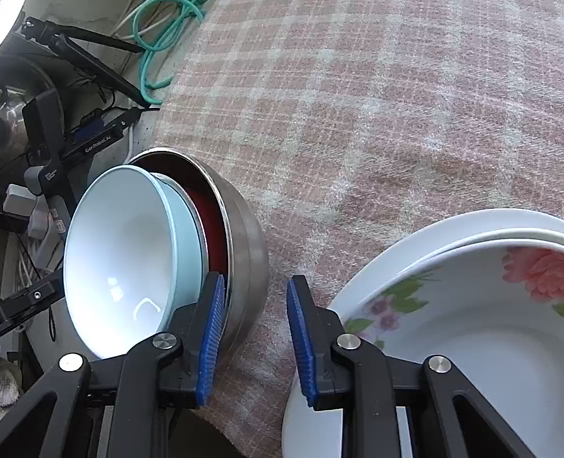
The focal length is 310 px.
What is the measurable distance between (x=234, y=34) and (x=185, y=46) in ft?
0.440

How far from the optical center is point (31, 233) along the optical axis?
0.379 metres

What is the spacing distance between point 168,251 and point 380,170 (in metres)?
0.133

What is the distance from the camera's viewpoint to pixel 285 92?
21.5cm

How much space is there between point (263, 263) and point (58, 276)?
0.489 ft

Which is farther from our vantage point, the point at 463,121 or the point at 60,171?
the point at 60,171

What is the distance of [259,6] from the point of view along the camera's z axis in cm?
24.4

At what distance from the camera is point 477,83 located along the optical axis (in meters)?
0.148

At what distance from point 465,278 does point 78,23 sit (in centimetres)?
56.4

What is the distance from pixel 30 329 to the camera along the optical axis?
18.43 inches

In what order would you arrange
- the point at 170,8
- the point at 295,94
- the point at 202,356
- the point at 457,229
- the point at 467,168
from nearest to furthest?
1. the point at 202,356
2. the point at 457,229
3. the point at 467,168
4. the point at 295,94
5. the point at 170,8

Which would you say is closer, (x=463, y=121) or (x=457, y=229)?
(x=457, y=229)

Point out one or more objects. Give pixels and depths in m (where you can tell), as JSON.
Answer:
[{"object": "flowered plate", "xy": [499, 338]}, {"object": "plain white plate", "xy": [473, 220], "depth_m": 0.123}]

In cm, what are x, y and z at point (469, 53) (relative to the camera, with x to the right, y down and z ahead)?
(12.8, -11.1, 15.0)

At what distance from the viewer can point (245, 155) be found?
8.89 inches

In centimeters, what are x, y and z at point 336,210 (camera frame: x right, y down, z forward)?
(3.3, -1.1, 18.5)

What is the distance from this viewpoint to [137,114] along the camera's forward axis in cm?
35.3

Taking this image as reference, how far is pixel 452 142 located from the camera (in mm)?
154
